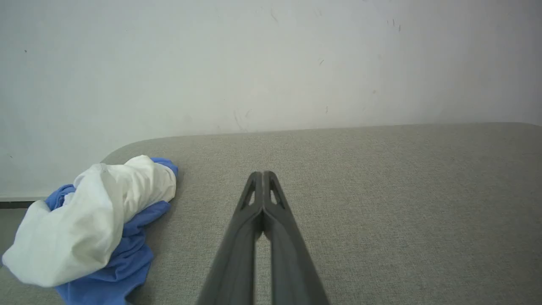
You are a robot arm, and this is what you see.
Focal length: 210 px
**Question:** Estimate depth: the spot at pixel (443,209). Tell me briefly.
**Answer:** From where the picture was taken, the spot at pixel (443,209) is about 26 centimetres away.

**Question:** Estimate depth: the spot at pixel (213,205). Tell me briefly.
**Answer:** From where the picture was taken, the spot at pixel (213,205) is about 29 centimetres away.

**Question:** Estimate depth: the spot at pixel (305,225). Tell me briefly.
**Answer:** From where the picture was taken, the spot at pixel (305,225) is about 25 centimetres away.

